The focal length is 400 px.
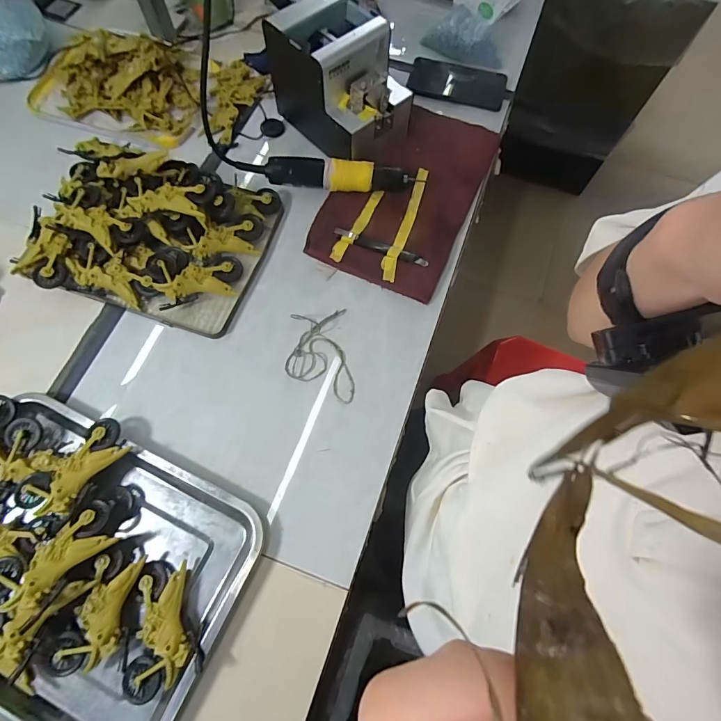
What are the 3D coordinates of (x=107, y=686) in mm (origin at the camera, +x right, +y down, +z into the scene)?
(-234, 302, 373)

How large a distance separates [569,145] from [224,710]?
5.711 ft

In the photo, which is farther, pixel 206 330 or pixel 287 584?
pixel 206 330

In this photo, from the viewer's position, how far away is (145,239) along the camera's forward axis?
0.547 m

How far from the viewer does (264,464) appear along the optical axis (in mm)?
489

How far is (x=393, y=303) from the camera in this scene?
563 millimetres

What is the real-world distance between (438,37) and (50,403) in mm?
846

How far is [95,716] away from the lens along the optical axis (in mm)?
365

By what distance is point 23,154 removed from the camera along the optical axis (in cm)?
61.7

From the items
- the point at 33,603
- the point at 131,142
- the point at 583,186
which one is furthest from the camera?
the point at 583,186

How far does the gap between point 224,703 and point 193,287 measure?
0.462m

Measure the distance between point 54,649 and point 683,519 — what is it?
1.693 ft

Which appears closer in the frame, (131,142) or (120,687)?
(120,687)

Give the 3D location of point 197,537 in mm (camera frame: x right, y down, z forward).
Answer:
(-181, 198, 449)

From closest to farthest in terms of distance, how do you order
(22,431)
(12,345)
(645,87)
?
(22,431), (12,345), (645,87)

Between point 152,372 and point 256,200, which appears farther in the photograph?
point 256,200

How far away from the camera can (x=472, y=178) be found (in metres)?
0.627

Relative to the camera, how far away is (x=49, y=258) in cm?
52.3

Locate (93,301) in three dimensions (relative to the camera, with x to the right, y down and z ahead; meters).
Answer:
(-0.357, -0.079, 0.539)

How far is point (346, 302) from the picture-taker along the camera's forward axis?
1.833ft

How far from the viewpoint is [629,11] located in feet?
3.434

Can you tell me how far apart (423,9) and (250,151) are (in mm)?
493

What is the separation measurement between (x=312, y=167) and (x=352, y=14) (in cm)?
21.5
